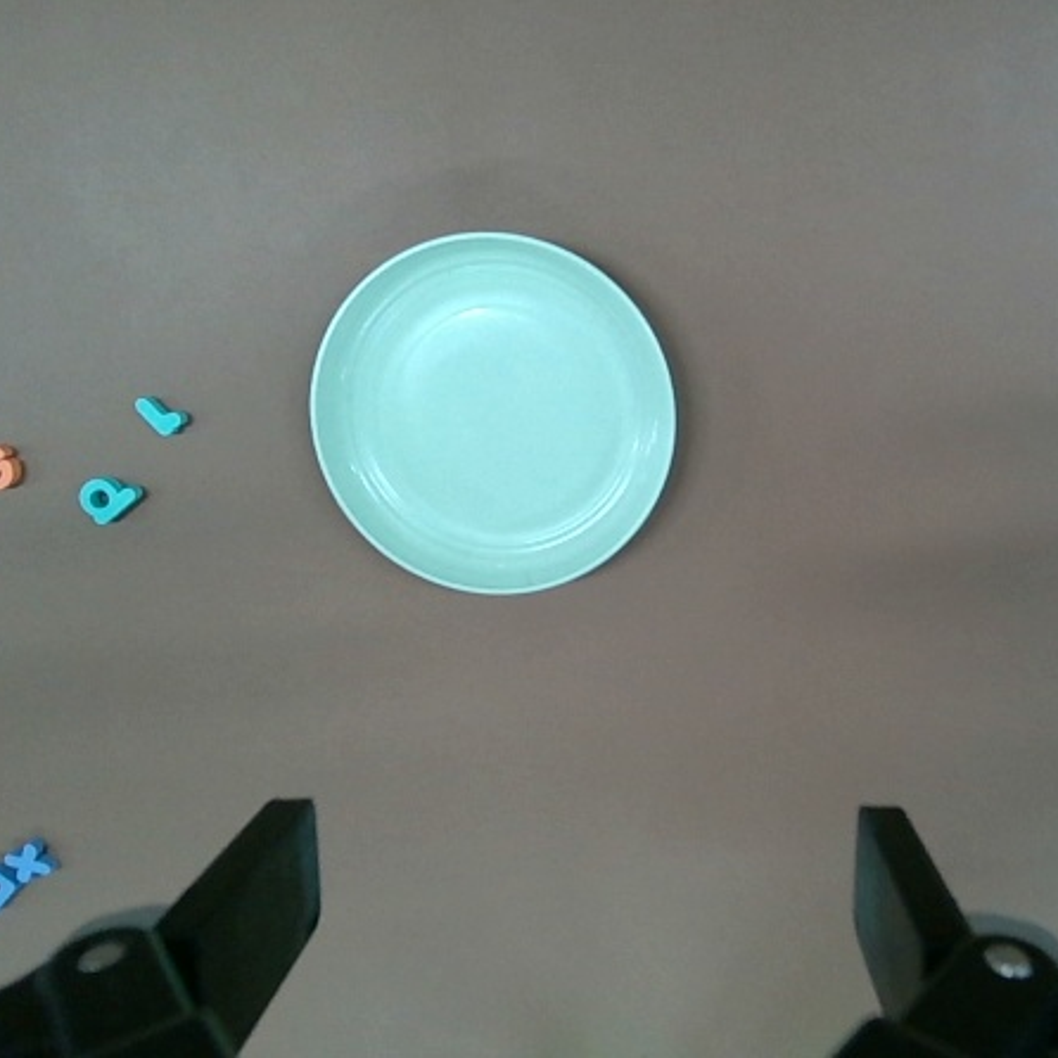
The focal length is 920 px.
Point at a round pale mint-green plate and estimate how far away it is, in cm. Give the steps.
Position in the image: (494, 406)
Endpoints: (311, 412), (674, 412)
Apparent span = 674 − 311 = 363 px
Actual span ≈ 19.7 cm
Distance from the camera = focal length × actual span / apparent span = 920 × 19.7 / 363 = 49.9 cm
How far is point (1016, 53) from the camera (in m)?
0.474
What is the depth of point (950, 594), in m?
0.545
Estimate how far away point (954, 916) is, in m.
0.116
